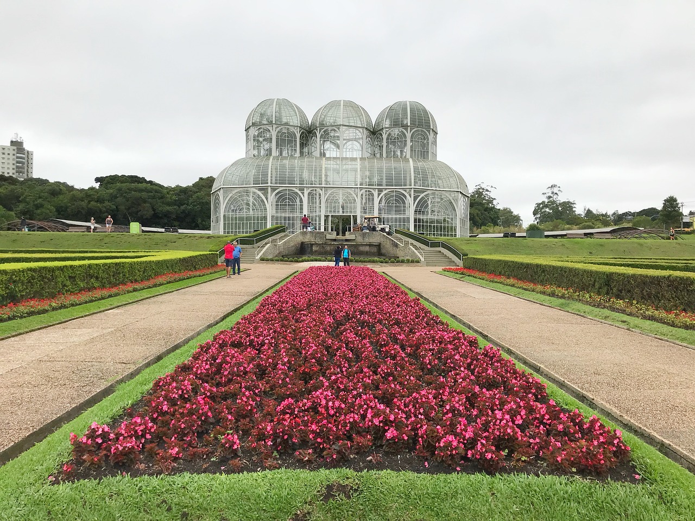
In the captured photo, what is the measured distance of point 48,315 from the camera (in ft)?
26.5

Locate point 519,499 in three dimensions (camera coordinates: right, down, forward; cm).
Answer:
(101, 141, 244)

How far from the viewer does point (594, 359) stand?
5.29m

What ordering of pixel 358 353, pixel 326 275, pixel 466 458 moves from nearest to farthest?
pixel 466 458, pixel 358 353, pixel 326 275

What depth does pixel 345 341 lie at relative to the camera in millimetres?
5609

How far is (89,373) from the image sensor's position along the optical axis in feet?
14.9

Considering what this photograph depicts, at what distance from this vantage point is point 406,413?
336 cm

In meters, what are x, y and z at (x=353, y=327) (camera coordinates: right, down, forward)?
(0.10, 1.03, 6.40)

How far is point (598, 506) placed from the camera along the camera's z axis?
237 centimetres

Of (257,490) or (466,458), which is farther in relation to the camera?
(466,458)

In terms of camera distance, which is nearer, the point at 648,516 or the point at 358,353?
the point at 648,516

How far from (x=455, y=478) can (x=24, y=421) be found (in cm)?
335

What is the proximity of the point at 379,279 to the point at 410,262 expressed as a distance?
14855mm

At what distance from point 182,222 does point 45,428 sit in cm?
6543

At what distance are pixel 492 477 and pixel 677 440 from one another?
1.61 meters

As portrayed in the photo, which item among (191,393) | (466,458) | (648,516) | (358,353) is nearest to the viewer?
(648,516)

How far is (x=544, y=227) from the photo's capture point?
237 feet

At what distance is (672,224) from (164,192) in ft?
260

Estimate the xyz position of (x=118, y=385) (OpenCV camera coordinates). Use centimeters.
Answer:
(-236, 128, 428)

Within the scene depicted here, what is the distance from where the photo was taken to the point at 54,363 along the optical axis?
16.0ft

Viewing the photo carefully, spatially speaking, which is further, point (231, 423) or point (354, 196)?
point (354, 196)

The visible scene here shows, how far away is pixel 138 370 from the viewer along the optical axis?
4.74 meters

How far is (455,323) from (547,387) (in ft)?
12.0
